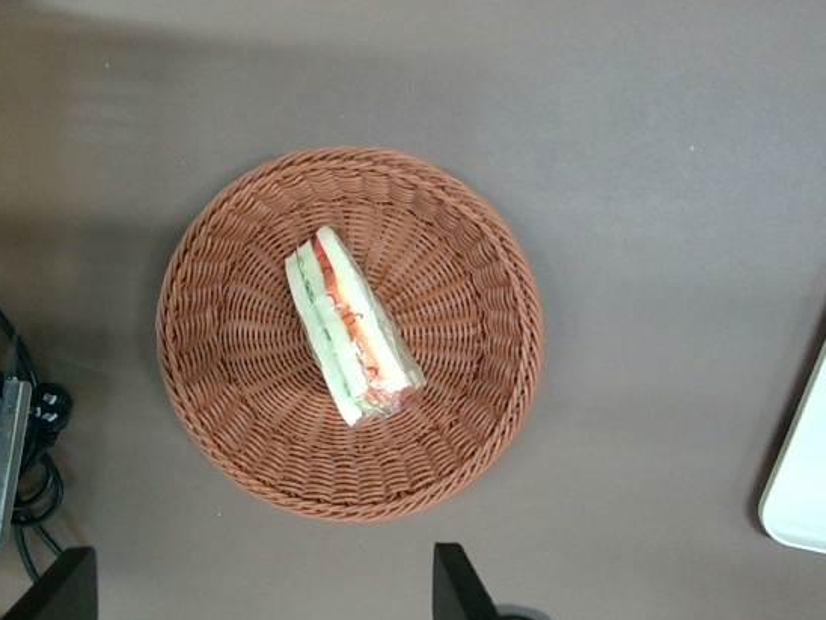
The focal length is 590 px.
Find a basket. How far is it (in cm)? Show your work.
Location: (208, 328)
Opposite edges: (157, 334), (541, 334)
Span in the image = 541 - 157 = 384 px
Real span: about 29.4 cm
Distance from the camera = focal length * real span / span in the image = 590 * 29.4 / 384 = 45.2 cm
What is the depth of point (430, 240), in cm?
46.7
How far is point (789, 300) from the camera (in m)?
0.471
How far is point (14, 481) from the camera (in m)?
0.466
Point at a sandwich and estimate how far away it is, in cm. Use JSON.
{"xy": [351, 328], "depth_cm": 39.7}
